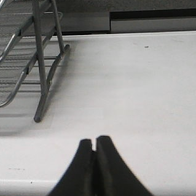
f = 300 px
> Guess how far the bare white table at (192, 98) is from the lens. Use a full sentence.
Relative to the camera, the bare white table at (192, 98) sits at a depth of 47.9 cm.
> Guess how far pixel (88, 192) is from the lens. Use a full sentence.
Relative to the camera, pixel (88, 192) sits at a depth of 7.8 cm.
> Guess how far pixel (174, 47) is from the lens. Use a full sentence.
Relative to the camera, pixel (174, 47) sits at a depth of 64.6 cm.
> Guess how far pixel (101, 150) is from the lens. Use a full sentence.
Relative to the camera, pixel (101, 150) sits at a depth of 10.1 cm.
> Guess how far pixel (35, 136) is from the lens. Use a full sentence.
Relative to the camera, pixel (35, 136) sits at a depth of 42.2 cm.
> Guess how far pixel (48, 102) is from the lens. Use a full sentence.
Relative to the camera, pixel (48, 102) sits at a depth of 49.1 cm.
